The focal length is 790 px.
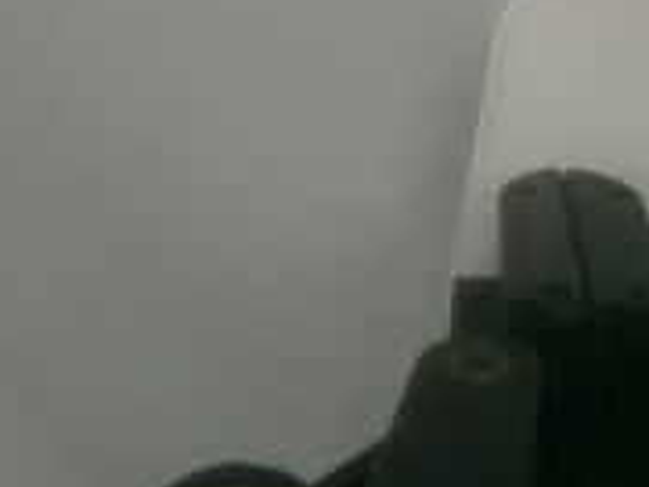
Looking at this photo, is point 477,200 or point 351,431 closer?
point 477,200

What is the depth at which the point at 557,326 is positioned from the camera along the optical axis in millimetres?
73

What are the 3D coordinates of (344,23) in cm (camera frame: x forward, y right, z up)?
(14.7, 0.4, 4.1)

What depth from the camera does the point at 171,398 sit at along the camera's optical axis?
0.490 feet

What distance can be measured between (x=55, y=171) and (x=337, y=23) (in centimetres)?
5.9

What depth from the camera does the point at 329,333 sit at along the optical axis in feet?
0.471

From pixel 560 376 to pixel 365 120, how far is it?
0.079 m

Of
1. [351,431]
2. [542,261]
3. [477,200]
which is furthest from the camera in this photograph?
[351,431]

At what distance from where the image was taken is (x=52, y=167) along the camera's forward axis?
15.8 cm

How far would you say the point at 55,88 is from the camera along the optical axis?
15.8cm

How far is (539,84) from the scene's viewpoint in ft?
0.358

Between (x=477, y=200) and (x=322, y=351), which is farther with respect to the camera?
(x=322, y=351)

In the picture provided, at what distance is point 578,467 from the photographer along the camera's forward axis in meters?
0.078

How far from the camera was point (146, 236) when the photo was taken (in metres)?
0.152

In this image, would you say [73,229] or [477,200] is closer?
[477,200]

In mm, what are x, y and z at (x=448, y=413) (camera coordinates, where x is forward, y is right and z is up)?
(66, 10, -14)

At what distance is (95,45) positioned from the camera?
0.516ft

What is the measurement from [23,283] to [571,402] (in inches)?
4.43

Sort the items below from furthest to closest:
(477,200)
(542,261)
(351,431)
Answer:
(351,431) > (477,200) > (542,261)

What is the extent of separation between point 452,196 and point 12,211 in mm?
81

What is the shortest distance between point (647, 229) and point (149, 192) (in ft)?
0.323

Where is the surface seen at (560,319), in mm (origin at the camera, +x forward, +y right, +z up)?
(73, 23, -7)

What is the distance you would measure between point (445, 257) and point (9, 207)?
8.1cm
